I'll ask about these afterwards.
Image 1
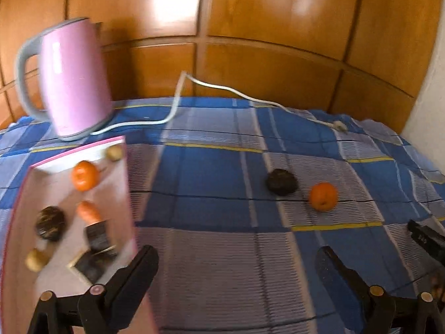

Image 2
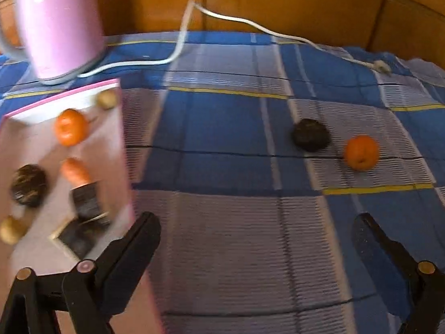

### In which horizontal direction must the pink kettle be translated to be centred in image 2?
right

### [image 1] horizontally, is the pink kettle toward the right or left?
left

